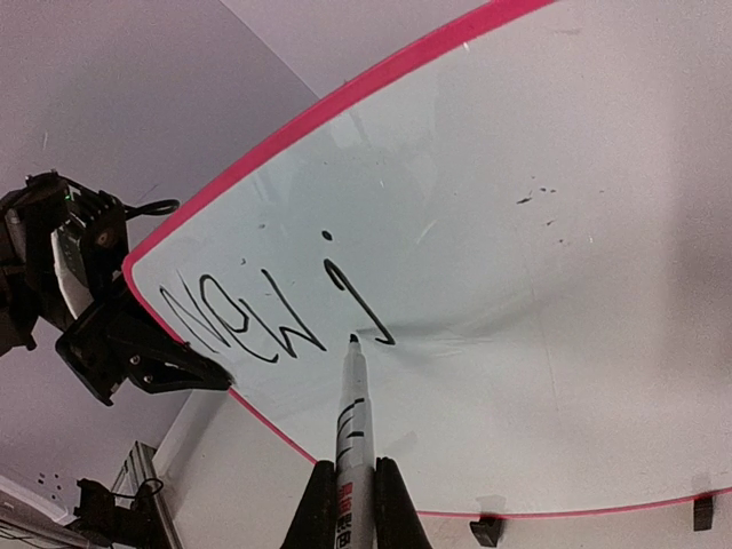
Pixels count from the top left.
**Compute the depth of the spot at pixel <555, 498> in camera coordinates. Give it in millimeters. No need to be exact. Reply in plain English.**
The camera sees the spot at pixel <555, 498> at a depth of 203 millimeters.

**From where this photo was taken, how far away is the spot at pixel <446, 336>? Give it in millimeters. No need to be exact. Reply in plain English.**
The spot at pixel <446, 336> lies at roughly 142 millimeters from the camera.

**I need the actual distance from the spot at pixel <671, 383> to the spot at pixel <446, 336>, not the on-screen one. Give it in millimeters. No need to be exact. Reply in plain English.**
The Euclidean distance from the spot at pixel <671, 383> to the spot at pixel <446, 336> measures 99 millimeters.

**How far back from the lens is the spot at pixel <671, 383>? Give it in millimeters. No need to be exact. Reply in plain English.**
Relative to the camera, the spot at pixel <671, 383> sits at a depth of 120 millimeters.

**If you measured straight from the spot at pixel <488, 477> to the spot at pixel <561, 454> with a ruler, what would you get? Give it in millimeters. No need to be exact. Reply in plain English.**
The vector from the spot at pixel <488, 477> to the spot at pixel <561, 454> has a length of 52 millimeters.

